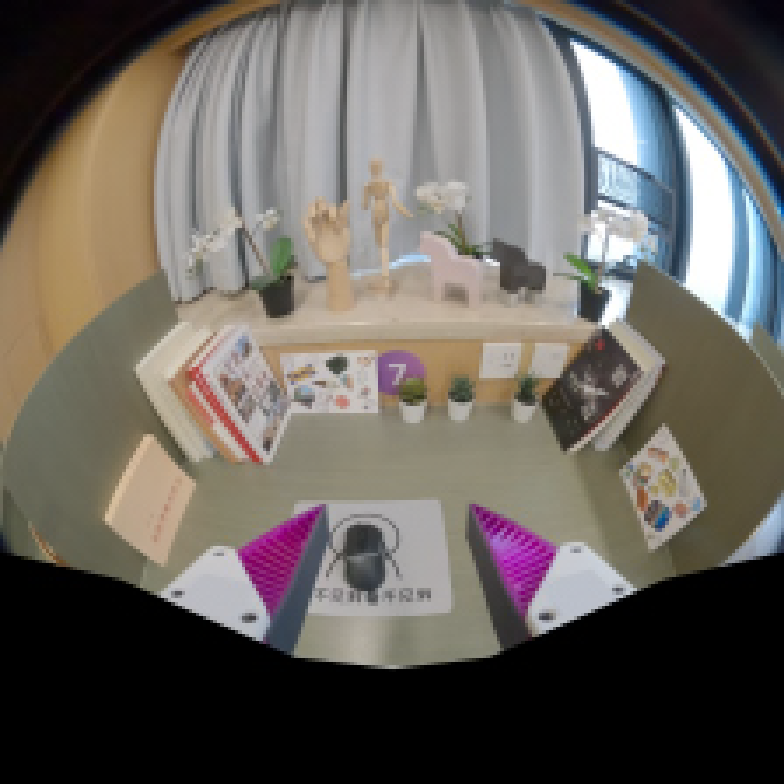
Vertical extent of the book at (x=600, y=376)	8 in
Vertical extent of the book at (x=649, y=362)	9 in
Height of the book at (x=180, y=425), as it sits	10 in
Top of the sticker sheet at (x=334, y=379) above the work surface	5 in
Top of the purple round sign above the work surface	5 in
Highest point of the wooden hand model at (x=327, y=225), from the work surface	17 in
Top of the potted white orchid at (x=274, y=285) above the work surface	17 in
